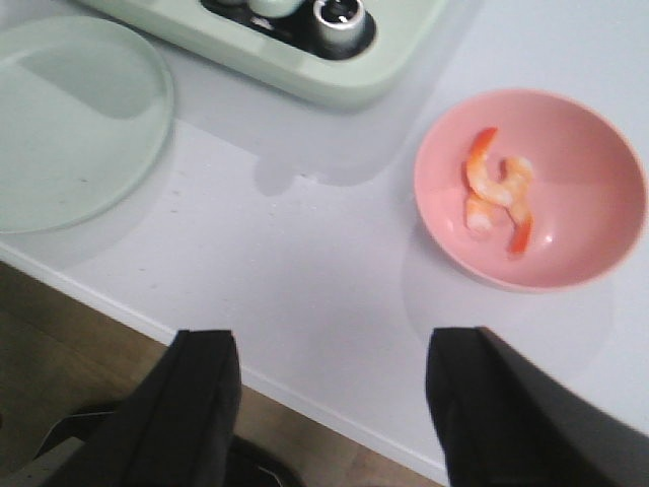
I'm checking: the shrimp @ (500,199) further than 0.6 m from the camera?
Nope

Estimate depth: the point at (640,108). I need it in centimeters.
Around 38.3 cm

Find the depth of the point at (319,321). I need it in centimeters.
Around 32.6 cm

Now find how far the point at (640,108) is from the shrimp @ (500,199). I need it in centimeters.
Around 15.2 cm

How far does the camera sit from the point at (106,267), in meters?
Around 0.342 m

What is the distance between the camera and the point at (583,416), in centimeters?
Around 7.8 cm

